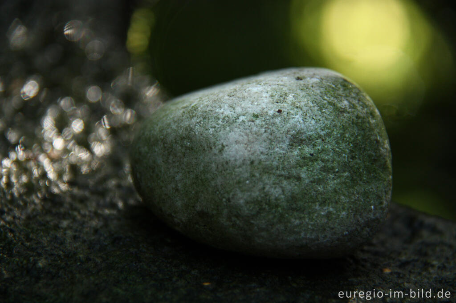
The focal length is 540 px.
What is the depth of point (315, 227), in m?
0.115
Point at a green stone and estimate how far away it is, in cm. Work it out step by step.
Pixel: (269, 164)
Endpoints: (131, 160), (390, 168)
Span in pixels = √((390 - 131)² + (168 - 160)²) = 259 px
Real span ≈ 5.7 cm
Depth = focal length × real span / span in pixels = 540 × 5.7 / 259 = 11.9 cm
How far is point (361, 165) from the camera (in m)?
0.118
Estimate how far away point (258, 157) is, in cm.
11.5
